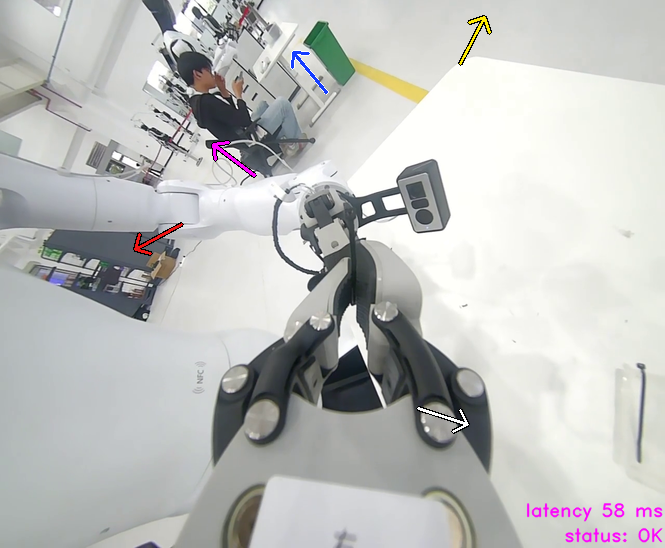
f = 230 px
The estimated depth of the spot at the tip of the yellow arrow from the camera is 1.51 meters.
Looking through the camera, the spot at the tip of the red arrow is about 3.65 meters away.
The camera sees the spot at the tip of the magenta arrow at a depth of 2.06 meters.
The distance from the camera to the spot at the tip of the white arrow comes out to 0.06 meters.
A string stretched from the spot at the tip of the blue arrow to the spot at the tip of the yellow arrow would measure 3.20 meters.
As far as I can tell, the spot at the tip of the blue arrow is 3.61 meters from the camera.
